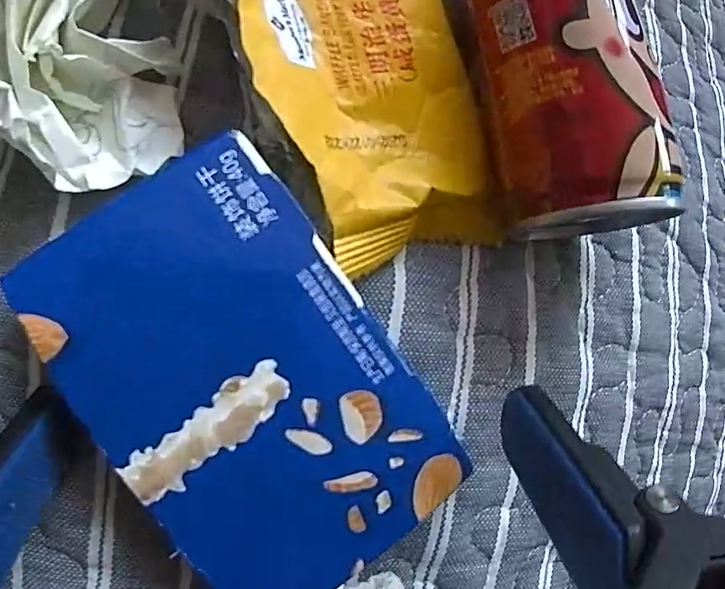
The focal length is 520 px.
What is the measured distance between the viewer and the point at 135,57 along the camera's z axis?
0.101 metres

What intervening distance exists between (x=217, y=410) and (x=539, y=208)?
0.266ft

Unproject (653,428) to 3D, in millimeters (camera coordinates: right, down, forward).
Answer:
(101, 47, 153)

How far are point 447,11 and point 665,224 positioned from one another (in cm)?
10.6

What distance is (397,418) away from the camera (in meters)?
0.102

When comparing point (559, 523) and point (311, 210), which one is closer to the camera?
point (559, 523)

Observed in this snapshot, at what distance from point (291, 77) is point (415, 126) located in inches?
1.38

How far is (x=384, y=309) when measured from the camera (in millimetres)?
128

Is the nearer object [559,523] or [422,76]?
[559,523]

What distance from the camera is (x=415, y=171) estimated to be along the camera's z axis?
122 millimetres

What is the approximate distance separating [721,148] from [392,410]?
186 millimetres

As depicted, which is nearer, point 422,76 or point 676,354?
point 422,76

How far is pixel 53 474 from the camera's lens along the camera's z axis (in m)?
0.091

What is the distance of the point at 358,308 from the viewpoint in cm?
10.1

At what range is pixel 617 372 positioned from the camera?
5.89 inches

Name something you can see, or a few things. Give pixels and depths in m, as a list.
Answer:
- striped quilt (602,356): 0.149 m
- blue carton (224,381): 0.092 m

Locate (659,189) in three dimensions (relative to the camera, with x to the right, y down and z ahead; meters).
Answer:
(0.068, -0.022, 0.101)

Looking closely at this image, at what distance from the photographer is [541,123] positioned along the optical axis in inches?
4.28
